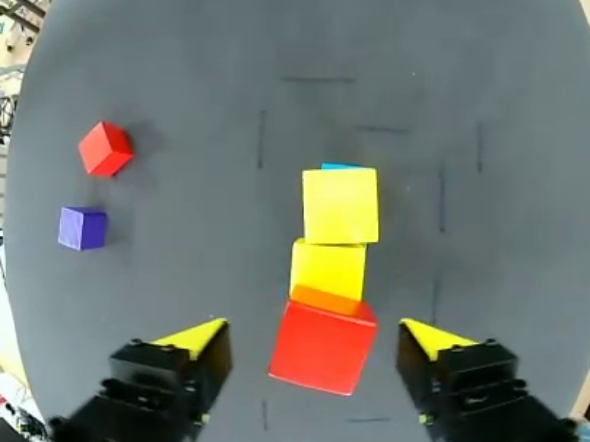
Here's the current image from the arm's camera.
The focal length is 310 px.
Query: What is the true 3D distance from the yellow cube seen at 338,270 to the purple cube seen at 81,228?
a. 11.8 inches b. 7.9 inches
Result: b.
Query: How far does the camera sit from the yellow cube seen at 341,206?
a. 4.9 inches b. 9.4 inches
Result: a.
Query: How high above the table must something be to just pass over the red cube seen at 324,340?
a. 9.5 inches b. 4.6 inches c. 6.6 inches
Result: b.
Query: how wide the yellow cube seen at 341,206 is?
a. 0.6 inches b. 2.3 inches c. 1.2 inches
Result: c.
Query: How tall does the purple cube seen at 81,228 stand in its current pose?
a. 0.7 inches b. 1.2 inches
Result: b.
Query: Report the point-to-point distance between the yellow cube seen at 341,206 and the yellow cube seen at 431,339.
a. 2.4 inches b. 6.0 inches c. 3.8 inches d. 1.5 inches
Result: a.
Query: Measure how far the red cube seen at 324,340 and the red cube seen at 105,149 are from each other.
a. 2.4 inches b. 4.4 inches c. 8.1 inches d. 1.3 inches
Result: c.
